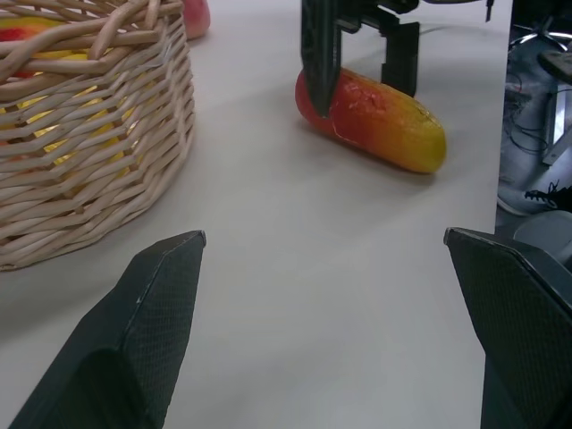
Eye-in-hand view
depth of the surface at (x=34, y=25)	241 mm
shallower of the surface at (x=391, y=105) and the basket at (x=80, y=162)	the basket at (x=80, y=162)
nearer the camera, the surface at (x=151, y=161) or the long fruit at (x=375, y=121)	the surface at (x=151, y=161)
measured depth of the surface at (x=127, y=221)	193 mm
farther from lens, the surface at (x=533, y=343) or the surface at (x=491, y=89)	the surface at (x=491, y=89)
viewer distance to the surface at (x=64, y=307)	173 mm
